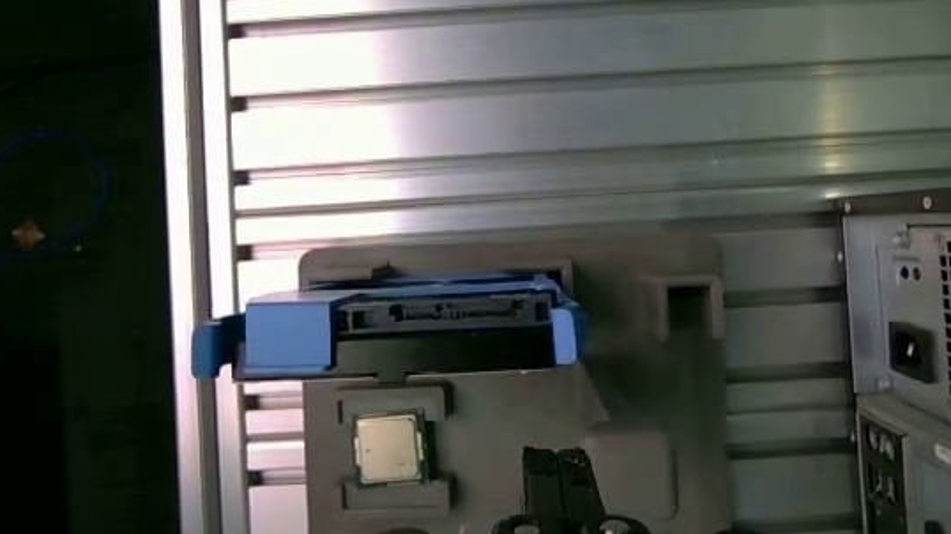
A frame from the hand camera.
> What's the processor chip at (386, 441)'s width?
3.4 cm
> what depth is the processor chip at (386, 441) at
34.5 cm
